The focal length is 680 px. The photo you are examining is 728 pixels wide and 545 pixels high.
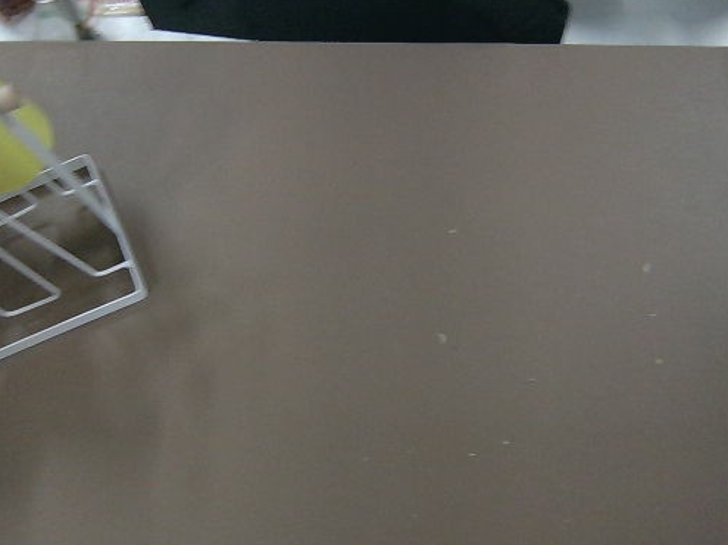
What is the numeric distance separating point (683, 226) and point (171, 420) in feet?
1.34

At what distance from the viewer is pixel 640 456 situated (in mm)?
466

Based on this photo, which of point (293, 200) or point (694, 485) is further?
point (293, 200)

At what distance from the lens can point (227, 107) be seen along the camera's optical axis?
0.58 meters

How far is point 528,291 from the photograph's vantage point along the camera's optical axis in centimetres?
51.1

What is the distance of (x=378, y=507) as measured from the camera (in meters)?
0.46

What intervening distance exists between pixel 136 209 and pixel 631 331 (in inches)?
15.41

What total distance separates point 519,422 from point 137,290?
0.30 metres

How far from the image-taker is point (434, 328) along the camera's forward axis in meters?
0.50

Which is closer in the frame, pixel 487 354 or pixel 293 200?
pixel 487 354

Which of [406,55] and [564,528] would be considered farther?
[406,55]

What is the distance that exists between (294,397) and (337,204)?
15.5cm

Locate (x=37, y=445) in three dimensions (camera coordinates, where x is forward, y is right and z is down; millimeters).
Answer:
(487, -232, 124)

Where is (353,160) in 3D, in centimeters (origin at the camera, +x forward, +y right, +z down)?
(55.5, -0.8, -9.0)

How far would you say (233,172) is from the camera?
556mm

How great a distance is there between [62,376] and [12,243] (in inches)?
4.70

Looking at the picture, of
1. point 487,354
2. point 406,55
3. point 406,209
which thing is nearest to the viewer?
point 487,354

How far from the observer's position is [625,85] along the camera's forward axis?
0.57 m

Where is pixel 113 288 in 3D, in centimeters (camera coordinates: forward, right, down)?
(52.5, -19.1, 1.2)

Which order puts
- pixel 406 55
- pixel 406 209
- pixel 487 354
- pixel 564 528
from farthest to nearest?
pixel 406 55, pixel 406 209, pixel 487 354, pixel 564 528

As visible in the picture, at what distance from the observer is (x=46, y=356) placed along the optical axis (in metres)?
0.51

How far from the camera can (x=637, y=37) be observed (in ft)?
2.33

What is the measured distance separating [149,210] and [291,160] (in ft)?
0.39
